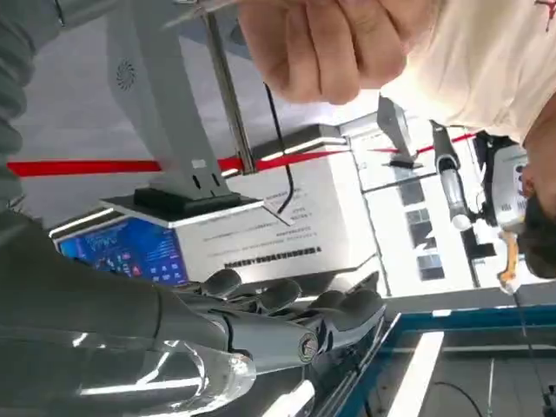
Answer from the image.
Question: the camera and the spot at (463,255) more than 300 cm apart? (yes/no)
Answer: Yes

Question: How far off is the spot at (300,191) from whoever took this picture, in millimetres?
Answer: About 5714 mm

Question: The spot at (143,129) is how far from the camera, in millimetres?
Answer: About 1251 mm

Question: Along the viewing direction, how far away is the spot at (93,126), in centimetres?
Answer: About 317.3 cm

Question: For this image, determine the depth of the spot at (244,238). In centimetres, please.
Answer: About 626.2 cm

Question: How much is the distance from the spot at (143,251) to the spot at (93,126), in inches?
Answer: About 171.6 in

